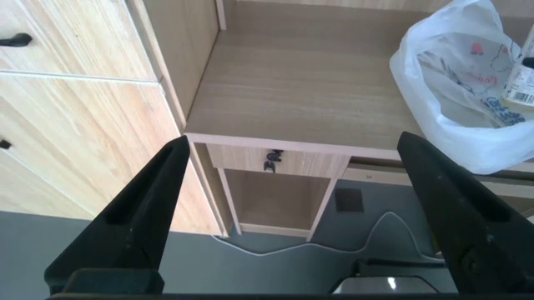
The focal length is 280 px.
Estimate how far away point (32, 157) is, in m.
0.66
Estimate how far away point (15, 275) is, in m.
1.03
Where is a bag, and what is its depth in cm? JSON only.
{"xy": [455, 57], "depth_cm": 59.5}
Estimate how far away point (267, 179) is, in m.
1.11
